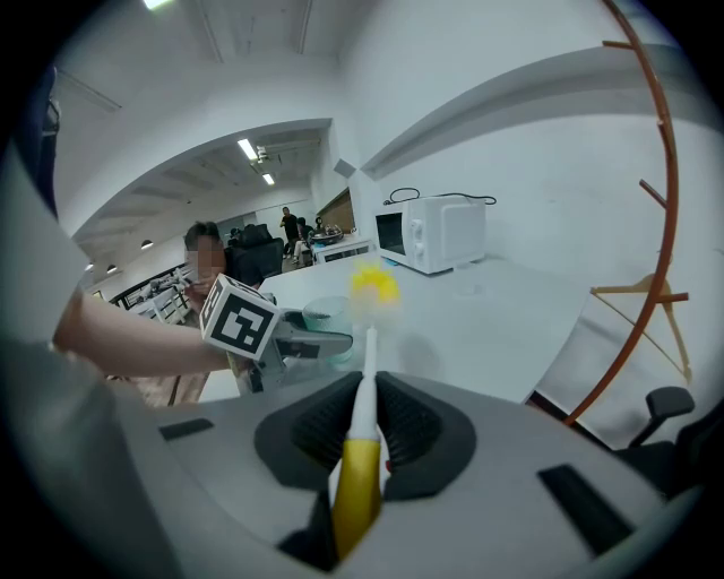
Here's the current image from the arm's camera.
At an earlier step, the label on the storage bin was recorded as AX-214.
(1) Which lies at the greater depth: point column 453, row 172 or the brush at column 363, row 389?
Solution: I think point column 453, row 172.
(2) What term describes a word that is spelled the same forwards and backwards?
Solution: Such a word is called a palindrome.
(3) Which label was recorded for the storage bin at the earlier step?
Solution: The label recorded for the storage bin was AX-214.
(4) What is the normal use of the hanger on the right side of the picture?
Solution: It is normally used for hanging up clothes.
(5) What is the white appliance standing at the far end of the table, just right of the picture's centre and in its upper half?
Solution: It is a microwave oven.
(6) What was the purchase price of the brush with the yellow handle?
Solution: The photo cannot show that.
